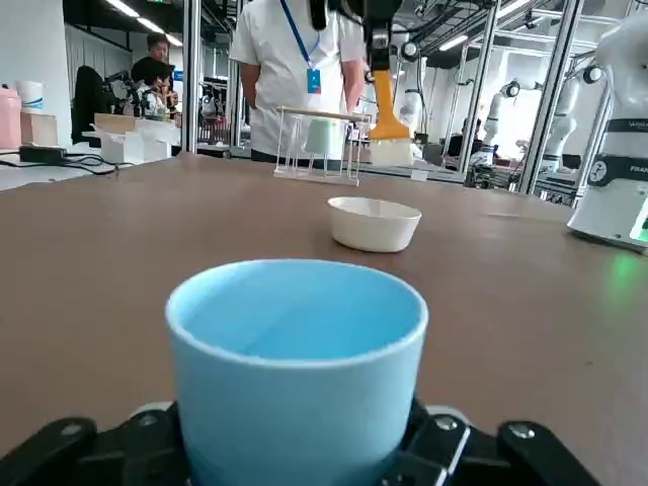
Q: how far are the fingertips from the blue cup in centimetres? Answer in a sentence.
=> That's about 2.1 cm.
